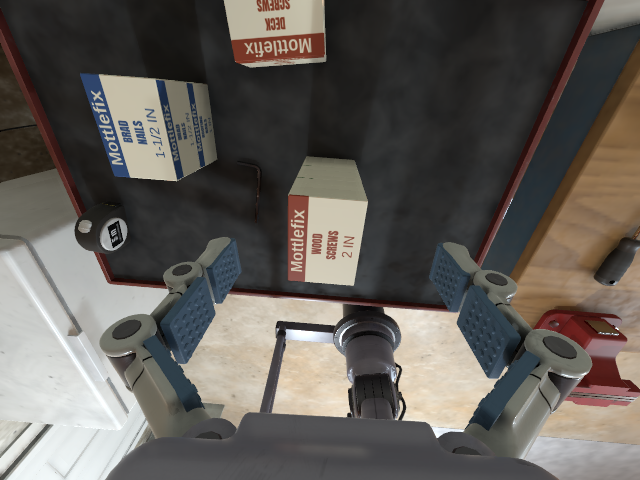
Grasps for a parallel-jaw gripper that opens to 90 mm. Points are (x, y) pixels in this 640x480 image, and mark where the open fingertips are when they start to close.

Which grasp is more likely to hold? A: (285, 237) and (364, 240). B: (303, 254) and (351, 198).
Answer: A

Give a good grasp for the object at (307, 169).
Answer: [[283, 227], [367, 233]]

